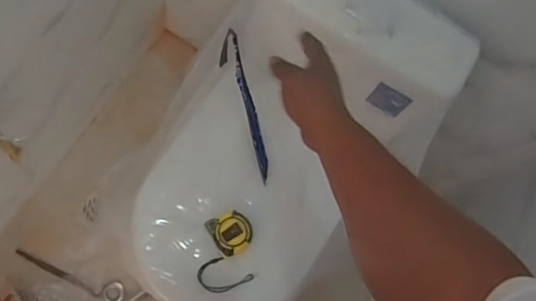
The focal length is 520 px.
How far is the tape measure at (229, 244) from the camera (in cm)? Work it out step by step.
Endpoints: (226, 213), (226, 292)
Actual size ~ 13.2 cm
Size in pixels = 292 - 213 = 79 px
Depth = focal length * actual size / size in pixels = 520 * 13.2 / 79 = 86.9 cm
